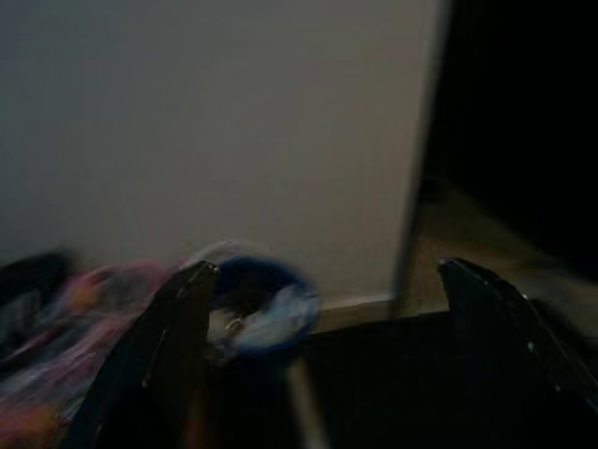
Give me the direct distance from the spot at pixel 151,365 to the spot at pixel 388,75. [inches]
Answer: about 34.7 inches
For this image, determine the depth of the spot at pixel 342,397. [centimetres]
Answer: about 95.4 centimetres
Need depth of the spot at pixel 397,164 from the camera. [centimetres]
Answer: about 95.8 centimetres
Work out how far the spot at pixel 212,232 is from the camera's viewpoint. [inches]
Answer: about 35.6 inches
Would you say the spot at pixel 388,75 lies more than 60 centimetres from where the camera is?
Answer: yes
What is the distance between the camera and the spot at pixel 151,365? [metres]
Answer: about 0.069 metres
